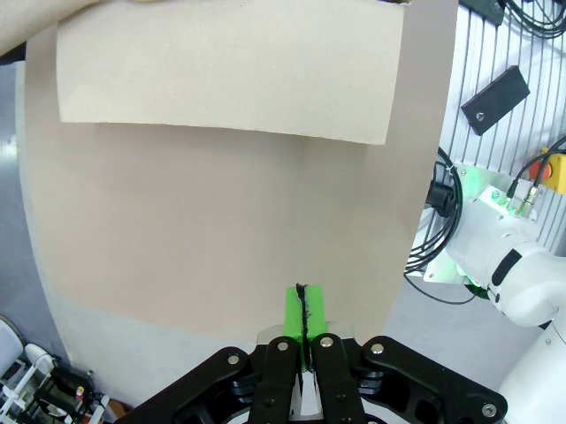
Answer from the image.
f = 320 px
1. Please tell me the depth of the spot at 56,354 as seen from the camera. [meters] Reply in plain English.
Seen from the camera, the spot at 56,354 lies at a depth of 1.884 m.
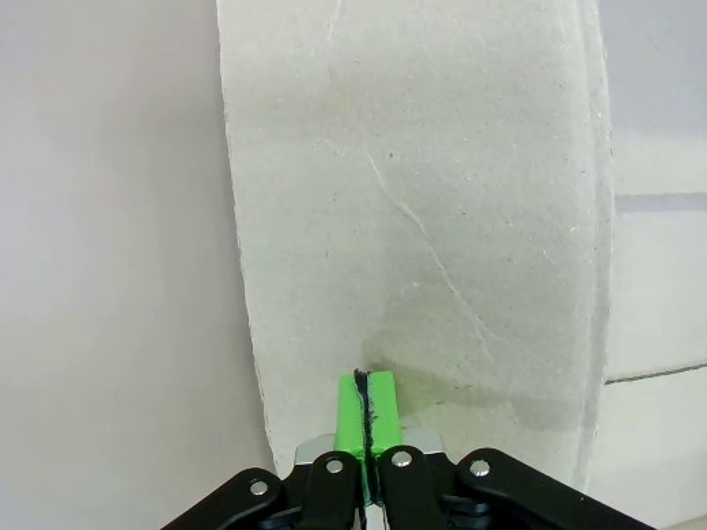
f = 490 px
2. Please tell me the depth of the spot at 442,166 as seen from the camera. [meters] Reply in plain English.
Seen from the camera, the spot at 442,166 lies at a depth of 0.150 m.
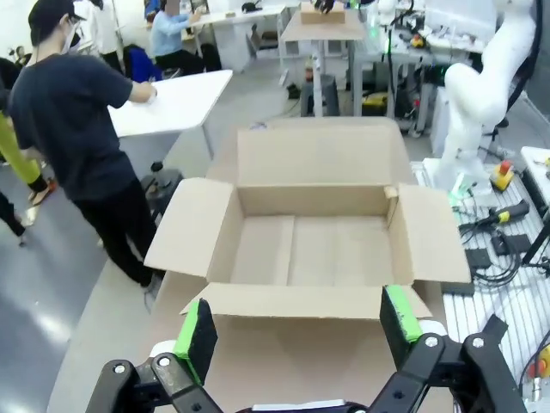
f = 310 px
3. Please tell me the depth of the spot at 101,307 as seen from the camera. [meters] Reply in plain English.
Seen from the camera, the spot at 101,307 lies at a depth of 1.630 m.
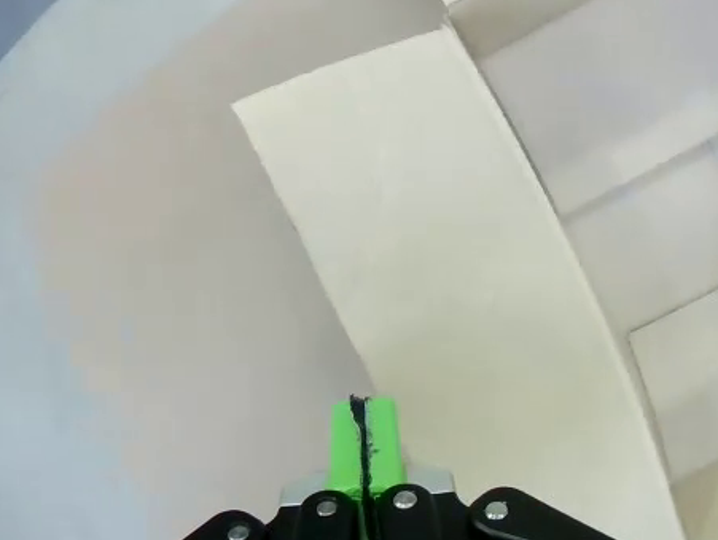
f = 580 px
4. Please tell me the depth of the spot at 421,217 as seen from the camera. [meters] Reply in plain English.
Seen from the camera, the spot at 421,217 lies at a depth of 0.261 m.
